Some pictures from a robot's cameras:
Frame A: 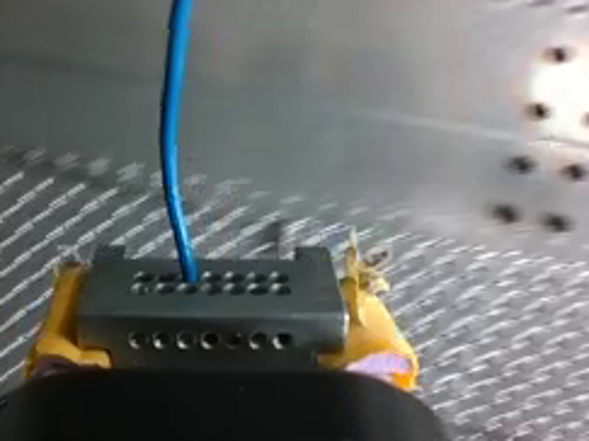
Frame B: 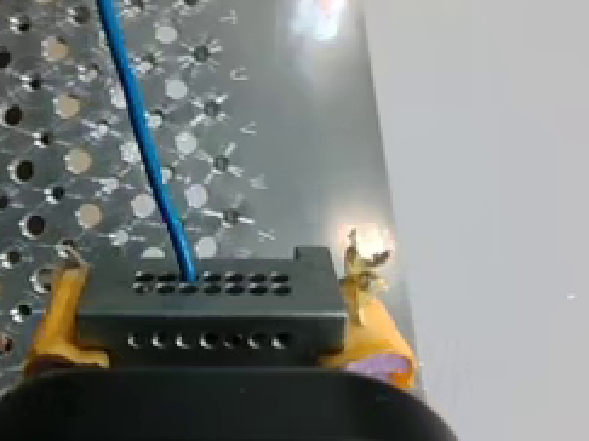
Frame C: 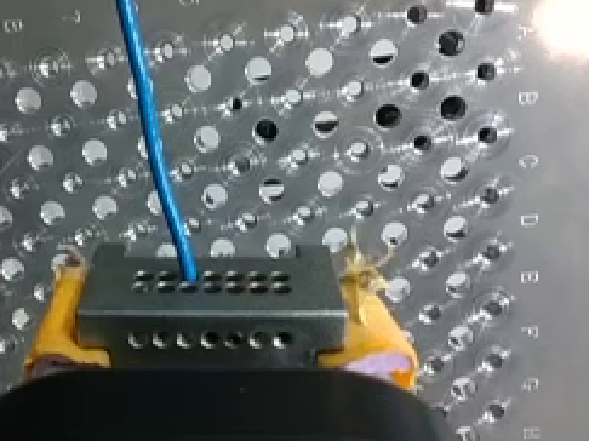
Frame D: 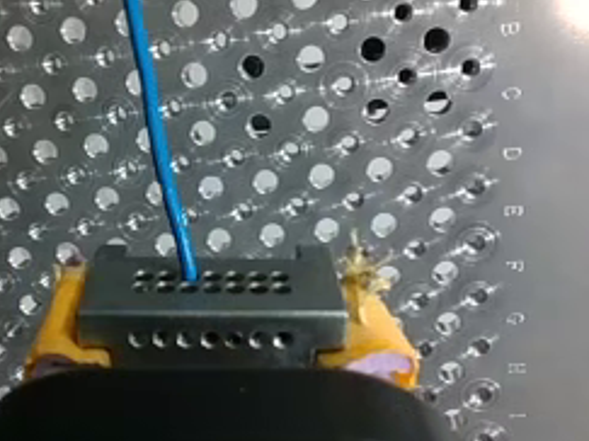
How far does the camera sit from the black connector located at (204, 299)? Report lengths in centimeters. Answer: 11.8 centimetres
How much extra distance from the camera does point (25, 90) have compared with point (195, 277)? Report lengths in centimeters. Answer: 13.4 centimetres
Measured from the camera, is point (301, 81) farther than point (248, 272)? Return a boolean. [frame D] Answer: true
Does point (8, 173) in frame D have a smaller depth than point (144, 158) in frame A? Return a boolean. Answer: true
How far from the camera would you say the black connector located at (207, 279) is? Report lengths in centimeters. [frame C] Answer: 12.5 centimetres
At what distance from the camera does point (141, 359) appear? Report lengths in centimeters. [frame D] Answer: 11.7 centimetres
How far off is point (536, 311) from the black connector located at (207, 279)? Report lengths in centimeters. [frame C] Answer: 17.1 centimetres
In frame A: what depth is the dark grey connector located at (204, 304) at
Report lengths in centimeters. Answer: 11.5 centimetres
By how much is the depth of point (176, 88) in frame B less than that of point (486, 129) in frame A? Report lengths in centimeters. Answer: 16.9 centimetres
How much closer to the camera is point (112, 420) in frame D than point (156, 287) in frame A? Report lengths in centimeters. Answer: 4.2 centimetres
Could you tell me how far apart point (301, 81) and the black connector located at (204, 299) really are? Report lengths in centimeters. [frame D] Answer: 14.9 centimetres
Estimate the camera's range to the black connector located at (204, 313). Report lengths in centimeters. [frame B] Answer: 11.2 centimetres
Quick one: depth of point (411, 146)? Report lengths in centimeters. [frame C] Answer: 24.8 centimetres
